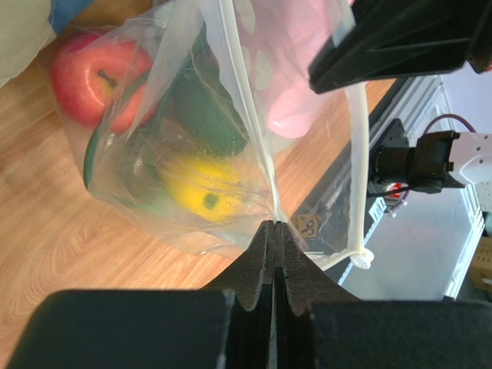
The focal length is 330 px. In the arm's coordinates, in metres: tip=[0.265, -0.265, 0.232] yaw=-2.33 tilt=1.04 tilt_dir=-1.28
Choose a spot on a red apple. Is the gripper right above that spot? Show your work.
Red apple: at (88, 70)
Spot straight below the gripper: (126, 199)
Error right in the picture ≈ -0.061 m
Error up in the picture ≈ 0.076 m
Picture right, in the arm's axes = (cos(yaw), sin(yaw)) = (cos(-2.33), sin(-2.33)) = (-0.688, -0.725)
Picture up, in the arm's axes = (-sin(yaw), cos(yaw)) = (0.725, -0.688)
Move = error right * picture right + error up * picture up = -0.061 * (-0.688, -0.725) + 0.076 * (0.725, -0.688) = (0.097, -0.008) m
New position = tip + move = (0.265, -0.265) + (0.097, -0.008) = (0.362, -0.273) m
Length of the move = sqrt(0.097^2 + (-0.008)^2) = 0.097 m
Lined up (within 0.02 m)? 0.097 >= 0.02, so no
